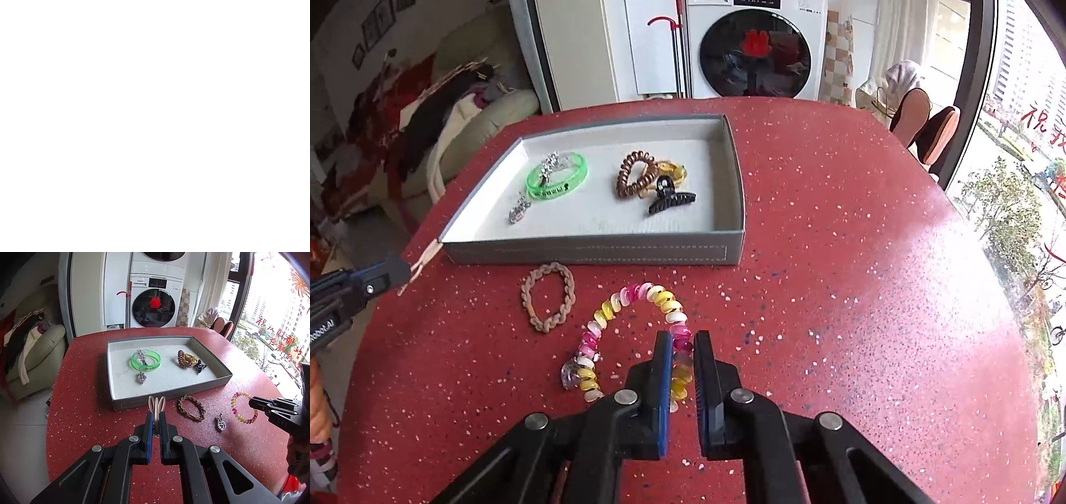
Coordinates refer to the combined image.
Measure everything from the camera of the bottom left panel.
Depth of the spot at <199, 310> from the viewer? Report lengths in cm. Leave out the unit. 115.6
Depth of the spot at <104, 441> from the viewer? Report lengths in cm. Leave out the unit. 16.5
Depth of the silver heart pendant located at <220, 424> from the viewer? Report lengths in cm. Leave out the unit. 20.0
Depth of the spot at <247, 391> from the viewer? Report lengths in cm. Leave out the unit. 28.2
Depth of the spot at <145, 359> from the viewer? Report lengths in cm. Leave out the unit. 31.2
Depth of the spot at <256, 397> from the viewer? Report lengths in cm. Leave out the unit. 17.2
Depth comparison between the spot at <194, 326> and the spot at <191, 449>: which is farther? spot at <194, 326>
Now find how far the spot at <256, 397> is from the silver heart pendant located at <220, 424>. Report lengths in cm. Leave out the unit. 9.2
